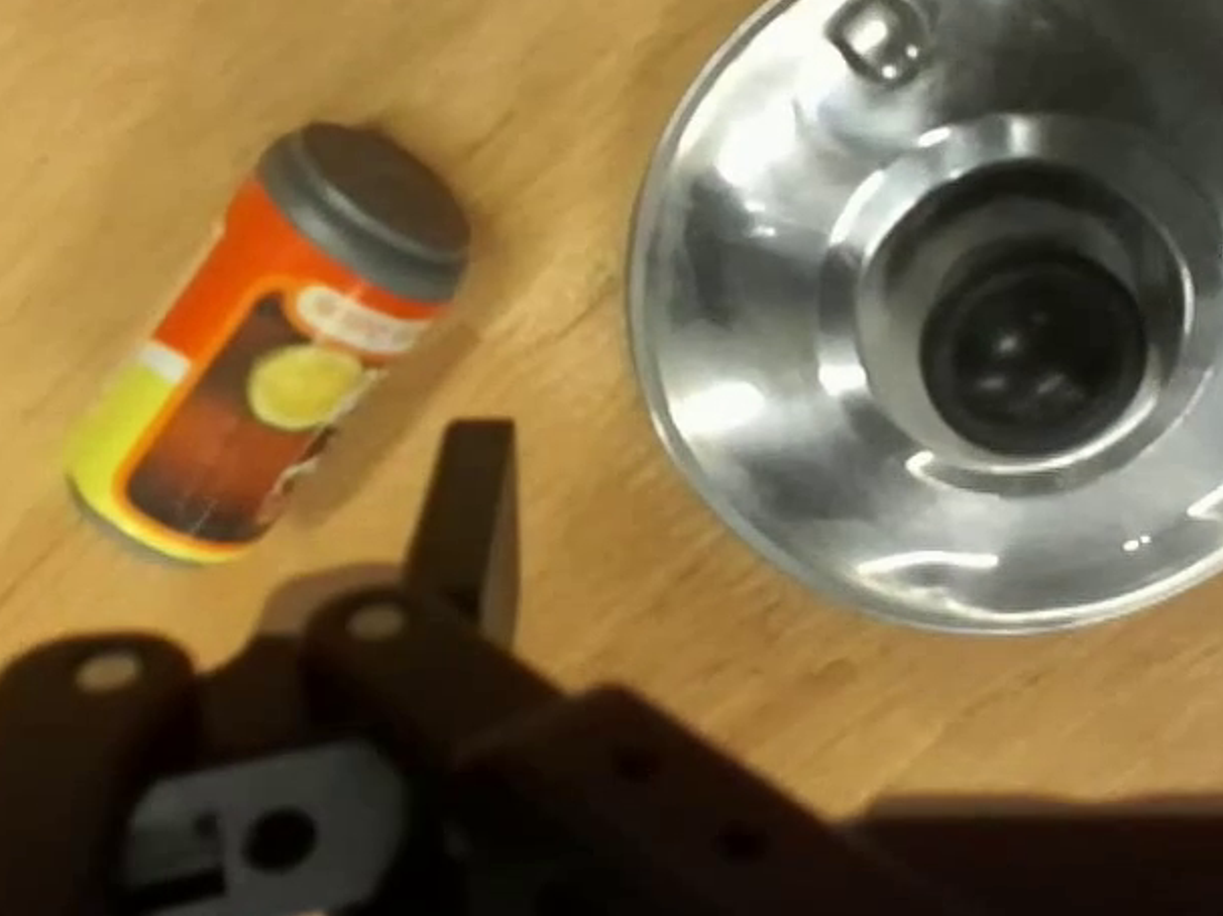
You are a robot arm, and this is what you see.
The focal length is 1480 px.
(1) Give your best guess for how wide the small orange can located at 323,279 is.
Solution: It measures about 2.4 cm.
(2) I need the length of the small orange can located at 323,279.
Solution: It's 5.8 cm long.
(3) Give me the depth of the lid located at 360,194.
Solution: Somewhere near 17.1 cm.
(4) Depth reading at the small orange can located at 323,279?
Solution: 16.8 cm from the camera.
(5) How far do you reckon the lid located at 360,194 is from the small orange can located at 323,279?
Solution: About 1.1 cm, straight-line.
